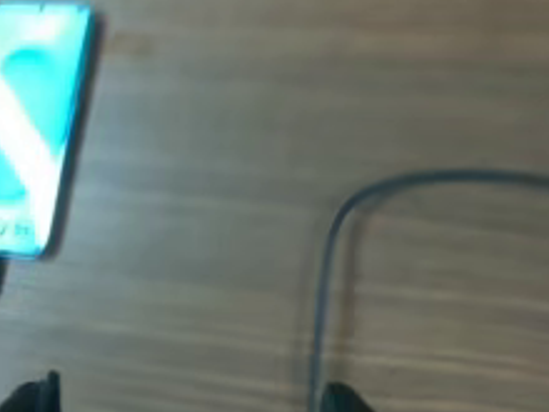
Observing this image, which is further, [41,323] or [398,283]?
[41,323]

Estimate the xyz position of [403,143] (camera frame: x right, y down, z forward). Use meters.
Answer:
(0.062, -0.032, 0.409)

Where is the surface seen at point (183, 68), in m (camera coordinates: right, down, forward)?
(-0.051, -0.076, 0.441)

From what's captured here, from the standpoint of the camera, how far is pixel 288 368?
0.400 m

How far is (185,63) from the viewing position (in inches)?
17.37

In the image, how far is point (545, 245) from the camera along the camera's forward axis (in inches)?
15.25

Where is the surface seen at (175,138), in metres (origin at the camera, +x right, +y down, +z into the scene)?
(-0.054, -0.037, 0.434)

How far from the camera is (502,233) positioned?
0.392 m

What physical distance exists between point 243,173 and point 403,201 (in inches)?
3.21

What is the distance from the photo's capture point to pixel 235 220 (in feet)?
1.373

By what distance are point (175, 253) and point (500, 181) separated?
0.536 feet

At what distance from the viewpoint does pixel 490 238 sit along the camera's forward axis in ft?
1.287

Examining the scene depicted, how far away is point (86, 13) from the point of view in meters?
0.451

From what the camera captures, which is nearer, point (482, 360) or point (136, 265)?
point (482, 360)

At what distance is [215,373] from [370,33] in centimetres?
18.9

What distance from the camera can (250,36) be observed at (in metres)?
0.436

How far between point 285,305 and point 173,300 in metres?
0.058

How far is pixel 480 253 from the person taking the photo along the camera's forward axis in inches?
15.45

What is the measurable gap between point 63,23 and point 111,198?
108mm

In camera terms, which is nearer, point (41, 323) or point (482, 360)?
point (482, 360)

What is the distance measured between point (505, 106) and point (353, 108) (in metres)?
0.073
